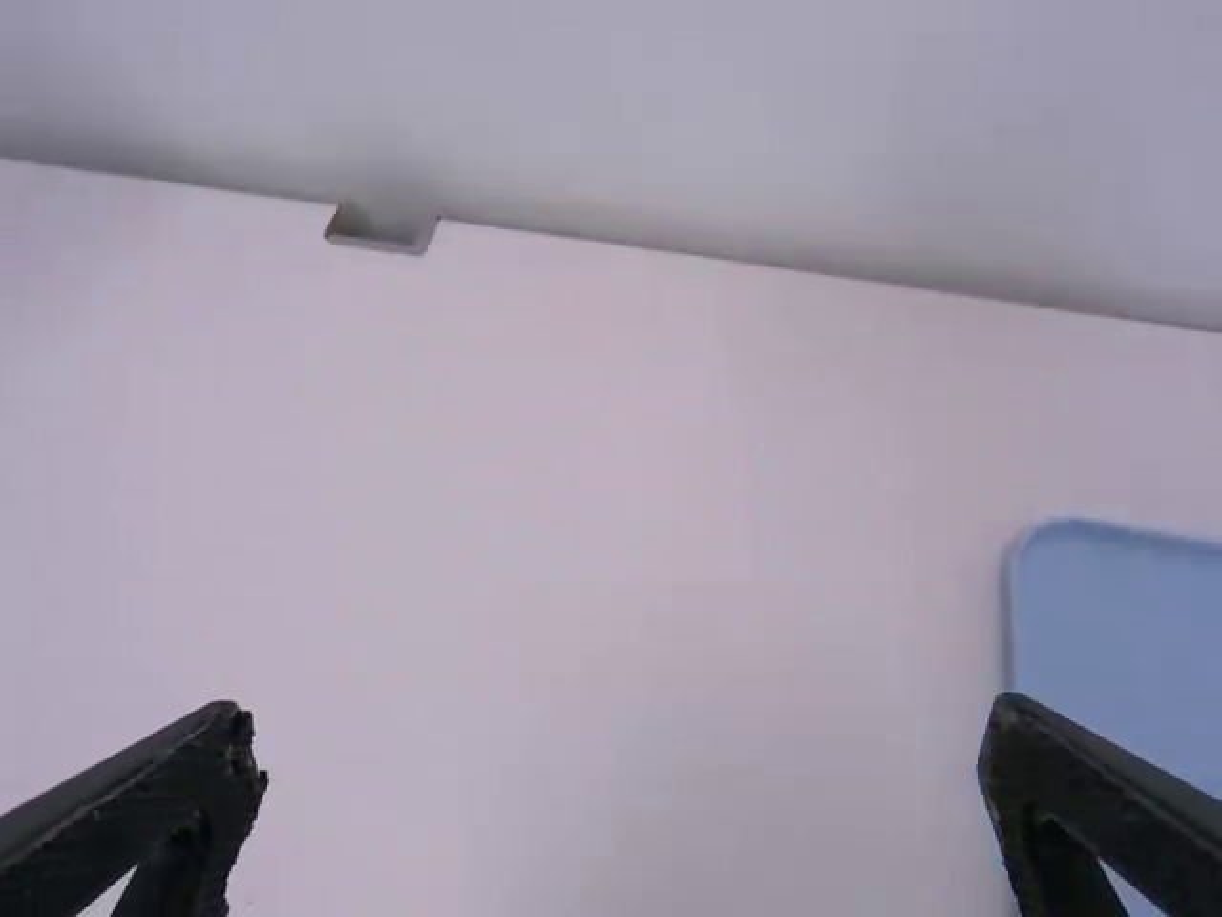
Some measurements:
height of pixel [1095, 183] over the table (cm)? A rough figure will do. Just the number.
6
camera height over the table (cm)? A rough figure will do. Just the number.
32
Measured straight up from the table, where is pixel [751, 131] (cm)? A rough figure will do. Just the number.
7
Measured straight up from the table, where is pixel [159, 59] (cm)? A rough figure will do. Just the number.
7
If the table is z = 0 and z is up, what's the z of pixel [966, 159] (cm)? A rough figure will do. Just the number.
7
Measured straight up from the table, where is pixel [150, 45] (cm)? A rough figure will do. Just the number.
8
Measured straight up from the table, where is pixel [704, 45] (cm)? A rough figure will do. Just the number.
11
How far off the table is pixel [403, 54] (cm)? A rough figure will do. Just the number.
9
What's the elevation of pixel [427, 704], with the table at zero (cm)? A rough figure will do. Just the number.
0
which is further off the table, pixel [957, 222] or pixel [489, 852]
pixel [957, 222]
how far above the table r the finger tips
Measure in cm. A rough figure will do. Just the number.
22
